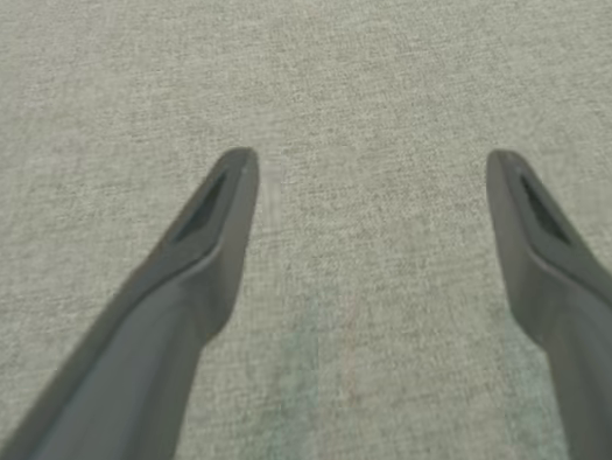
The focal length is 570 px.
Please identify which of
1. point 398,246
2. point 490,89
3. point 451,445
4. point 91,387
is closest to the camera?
point 91,387

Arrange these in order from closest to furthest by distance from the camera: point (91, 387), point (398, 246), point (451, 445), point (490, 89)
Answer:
point (91, 387) → point (451, 445) → point (398, 246) → point (490, 89)

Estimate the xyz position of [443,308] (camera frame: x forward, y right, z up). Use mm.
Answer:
(138, 34, -18)

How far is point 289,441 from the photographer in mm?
126

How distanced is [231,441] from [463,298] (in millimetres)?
61

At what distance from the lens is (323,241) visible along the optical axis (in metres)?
0.152

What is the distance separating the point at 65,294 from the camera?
153 mm

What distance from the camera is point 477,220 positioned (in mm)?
150

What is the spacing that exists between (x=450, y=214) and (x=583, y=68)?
8.0 centimetres

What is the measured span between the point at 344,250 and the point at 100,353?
0.282ft

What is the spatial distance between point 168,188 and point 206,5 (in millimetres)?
105

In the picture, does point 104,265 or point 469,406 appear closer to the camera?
point 469,406

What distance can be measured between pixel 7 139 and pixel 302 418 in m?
0.135

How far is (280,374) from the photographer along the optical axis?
0.440 ft

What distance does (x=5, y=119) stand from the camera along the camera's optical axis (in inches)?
7.83

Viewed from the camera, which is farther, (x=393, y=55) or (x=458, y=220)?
(x=393, y=55)

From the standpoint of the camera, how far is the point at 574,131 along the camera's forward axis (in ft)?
0.538

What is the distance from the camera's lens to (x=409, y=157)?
0.543 ft

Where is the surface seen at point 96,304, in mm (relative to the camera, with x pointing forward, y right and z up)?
(150, -51, -18)

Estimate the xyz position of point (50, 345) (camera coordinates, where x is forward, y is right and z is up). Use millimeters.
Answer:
(145, -60, -26)

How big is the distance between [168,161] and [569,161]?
4.71 inches

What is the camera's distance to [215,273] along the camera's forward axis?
0.277ft

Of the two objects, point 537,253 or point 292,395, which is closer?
point 537,253
